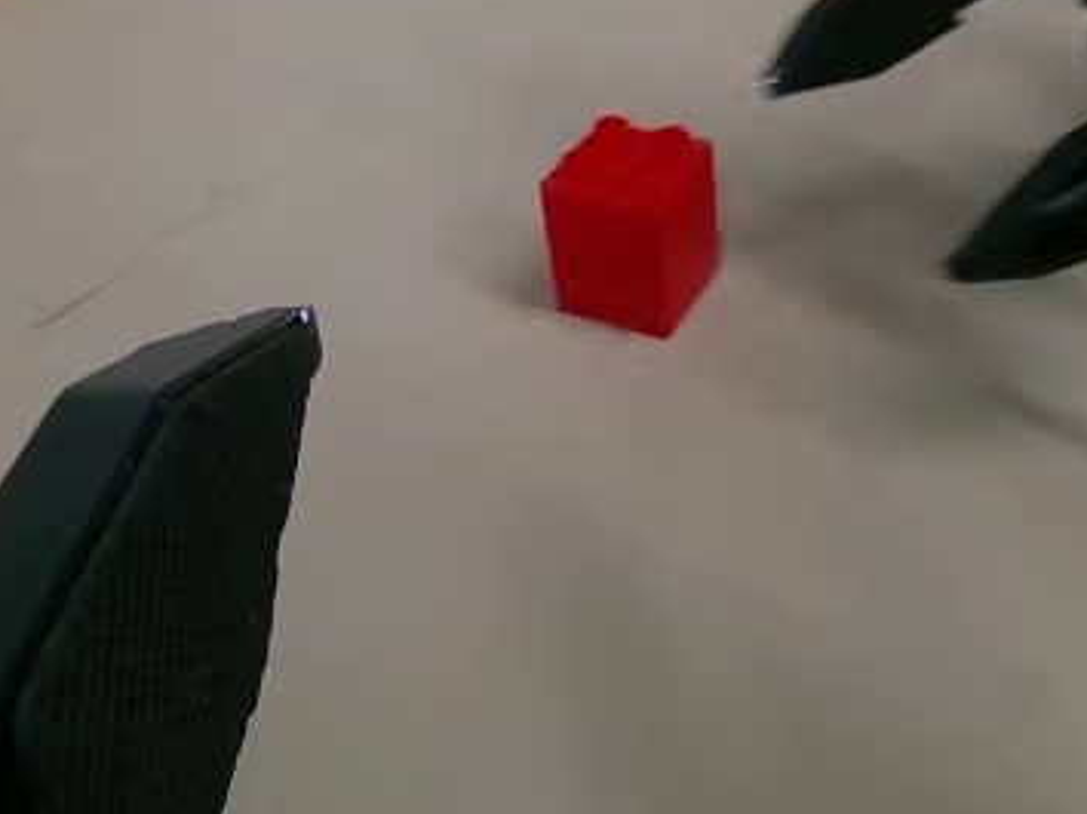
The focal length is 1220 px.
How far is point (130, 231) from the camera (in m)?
0.34
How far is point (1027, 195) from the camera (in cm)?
23.2
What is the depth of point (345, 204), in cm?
34.3
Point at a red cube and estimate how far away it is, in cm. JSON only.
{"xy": [634, 201], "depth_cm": 26.2}
